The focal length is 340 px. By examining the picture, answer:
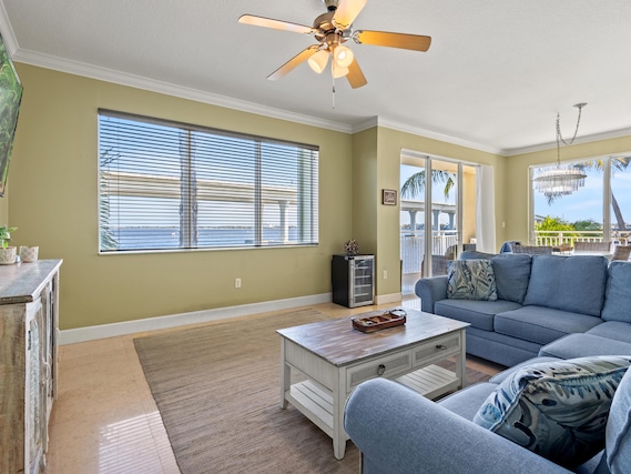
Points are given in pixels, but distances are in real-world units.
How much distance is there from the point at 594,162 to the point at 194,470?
7.36 metres

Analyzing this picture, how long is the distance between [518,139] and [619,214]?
2108 millimetres

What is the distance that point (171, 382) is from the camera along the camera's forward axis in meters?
2.49

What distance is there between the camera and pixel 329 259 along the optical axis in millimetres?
5101

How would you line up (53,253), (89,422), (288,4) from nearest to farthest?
(89,422) < (288,4) < (53,253)

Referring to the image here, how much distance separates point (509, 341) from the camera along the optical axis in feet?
8.31

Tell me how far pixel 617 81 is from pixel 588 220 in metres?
3.34

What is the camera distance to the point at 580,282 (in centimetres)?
263

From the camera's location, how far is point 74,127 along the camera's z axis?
11.0 ft

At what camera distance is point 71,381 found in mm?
2508

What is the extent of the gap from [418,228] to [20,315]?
207 inches

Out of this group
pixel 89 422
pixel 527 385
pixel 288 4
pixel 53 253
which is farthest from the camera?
pixel 53 253

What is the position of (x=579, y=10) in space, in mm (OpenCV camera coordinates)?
(1899, -1626, 2377)

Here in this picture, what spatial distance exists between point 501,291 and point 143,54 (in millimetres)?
3946

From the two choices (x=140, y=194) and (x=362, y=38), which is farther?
(x=140, y=194)

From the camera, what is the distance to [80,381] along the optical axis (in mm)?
2512

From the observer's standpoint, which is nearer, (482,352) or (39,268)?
(39,268)

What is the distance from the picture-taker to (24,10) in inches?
99.2

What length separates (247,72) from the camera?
3470mm

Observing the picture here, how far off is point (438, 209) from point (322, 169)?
2.32 metres

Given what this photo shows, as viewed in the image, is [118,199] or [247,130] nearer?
[118,199]

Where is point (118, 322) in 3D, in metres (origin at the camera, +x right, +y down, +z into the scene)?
(-2.05, 0.89, 3.56)

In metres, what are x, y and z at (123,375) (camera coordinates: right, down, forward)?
(-1.46, 1.06, 2.62)
